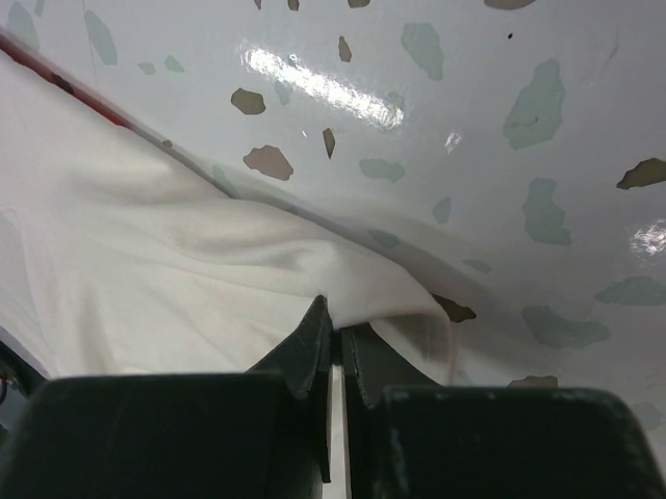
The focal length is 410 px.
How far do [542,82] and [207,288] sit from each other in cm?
15.3

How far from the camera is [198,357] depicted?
0.738ft

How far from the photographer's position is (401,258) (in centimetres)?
13.4

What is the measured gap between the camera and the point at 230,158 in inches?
5.89

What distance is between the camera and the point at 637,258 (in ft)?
0.321

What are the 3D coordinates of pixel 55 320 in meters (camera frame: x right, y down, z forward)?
(-0.207, 0.047, 0.293)

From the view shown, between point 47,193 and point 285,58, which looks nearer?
point 285,58

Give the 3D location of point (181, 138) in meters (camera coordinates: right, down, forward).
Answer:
(-0.062, -0.045, 0.157)

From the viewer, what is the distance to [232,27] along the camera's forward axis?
0.398 ft

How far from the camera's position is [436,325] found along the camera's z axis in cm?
13.6

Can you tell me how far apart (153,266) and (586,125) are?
187 millimetres

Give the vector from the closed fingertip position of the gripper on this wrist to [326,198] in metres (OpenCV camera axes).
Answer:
(-0.004, -0.037, -0.013)

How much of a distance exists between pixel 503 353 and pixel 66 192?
0.720 feet

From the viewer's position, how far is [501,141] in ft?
0.328

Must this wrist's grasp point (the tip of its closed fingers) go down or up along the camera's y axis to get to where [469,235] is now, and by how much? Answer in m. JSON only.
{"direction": "up", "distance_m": 0.024}

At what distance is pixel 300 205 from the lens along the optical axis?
0.144 meters

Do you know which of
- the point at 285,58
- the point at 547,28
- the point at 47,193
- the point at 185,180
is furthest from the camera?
the point at 47,193

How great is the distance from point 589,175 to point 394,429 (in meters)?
0.087

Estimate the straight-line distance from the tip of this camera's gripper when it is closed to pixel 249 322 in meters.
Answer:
0.055

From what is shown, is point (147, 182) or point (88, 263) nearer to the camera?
point (147, 182)

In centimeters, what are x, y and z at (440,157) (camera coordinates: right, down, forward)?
(2.7, -2.6, 11.0)

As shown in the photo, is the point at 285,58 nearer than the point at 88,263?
Yes

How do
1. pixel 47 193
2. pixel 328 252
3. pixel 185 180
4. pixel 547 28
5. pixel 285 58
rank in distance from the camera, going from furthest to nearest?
pixel 47 193, pixel 185 180, pixel 328 252, pixel 285 58, pixel 547 28

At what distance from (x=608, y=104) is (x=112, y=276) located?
0.241 m

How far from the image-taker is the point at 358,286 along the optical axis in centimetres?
13.0

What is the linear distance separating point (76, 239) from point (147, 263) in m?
0.064

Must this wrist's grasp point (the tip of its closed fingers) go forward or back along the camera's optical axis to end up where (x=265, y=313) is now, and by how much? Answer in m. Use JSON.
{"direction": "forward", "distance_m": 0.025}
